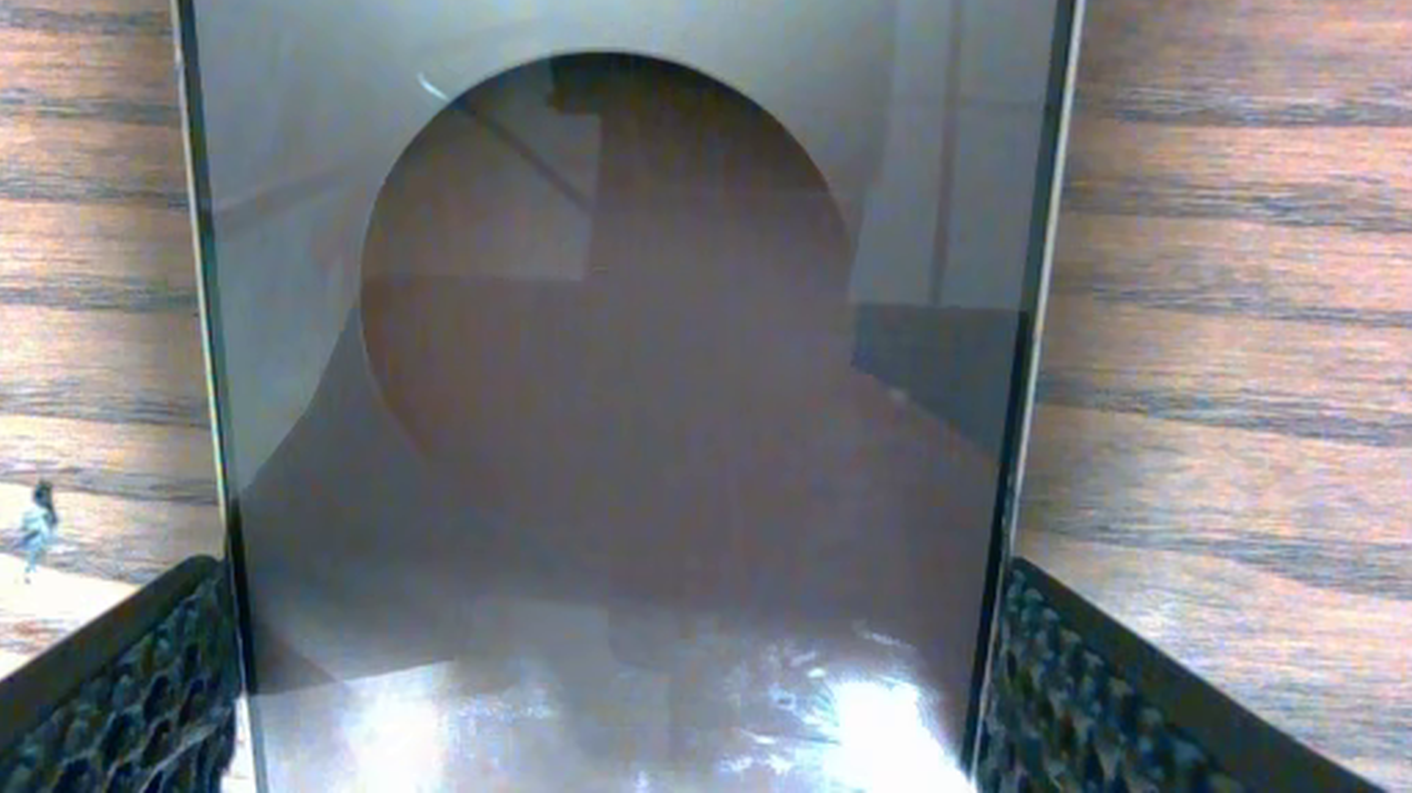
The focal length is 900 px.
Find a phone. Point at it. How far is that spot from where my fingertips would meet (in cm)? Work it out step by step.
Where the fingertips would meet: pixel (605, 615), depth ≈ 9.5 cm
Phone: pixel (628, 53), depth ≈ 8.0 cm
Forward = object depth - fingertip depth = 8.0 - 9.5 = -1.5 cm
Right of the fingertips ≈ 0.2 cm
Down from the fingertips ≈ -5.5 cm
Distance = √(forward² + right² + down²) = √((-1.5)² + 0.2² + (-5.5)²) = 5.7 cm
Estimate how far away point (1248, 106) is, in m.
0.082
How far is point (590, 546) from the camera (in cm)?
9.1
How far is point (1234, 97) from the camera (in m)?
0.082
